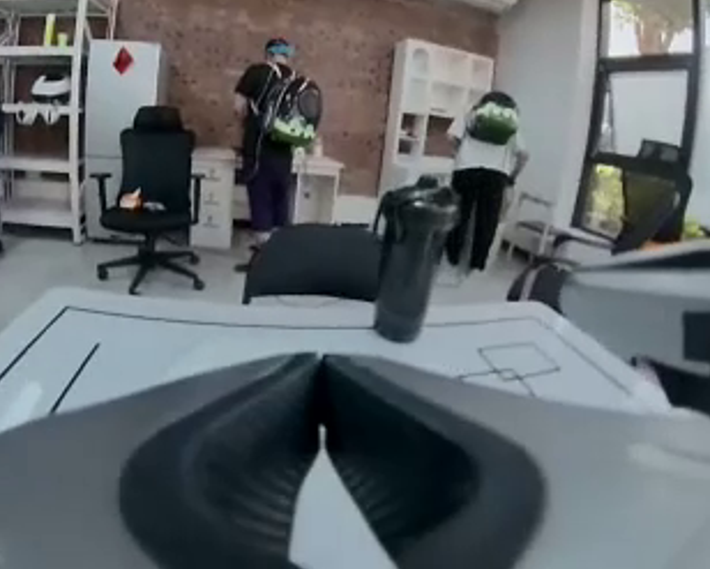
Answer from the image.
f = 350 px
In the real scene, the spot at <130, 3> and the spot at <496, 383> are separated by 333 cm, point to point.
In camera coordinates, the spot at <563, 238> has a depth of 169 cm.
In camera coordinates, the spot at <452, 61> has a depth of 268 cm.
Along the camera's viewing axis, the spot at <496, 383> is 41 cm out.
